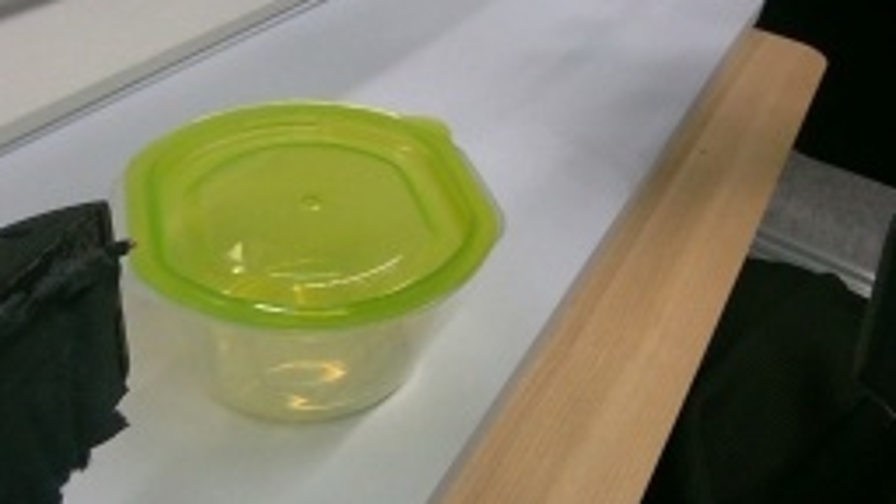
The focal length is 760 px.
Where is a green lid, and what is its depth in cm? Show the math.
Location: (313, 218)
Edge pixels: (127, 215), (498, 215)
Size in the image = 498 - 127 = 371 px
Physical size ≈ 10.2 cm
Distance = focal length * physical size / size in the image = 760 * 10.2 / 371 = 20.9 cm
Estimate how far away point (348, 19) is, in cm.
45.6
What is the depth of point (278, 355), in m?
0.23
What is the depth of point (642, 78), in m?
0.44
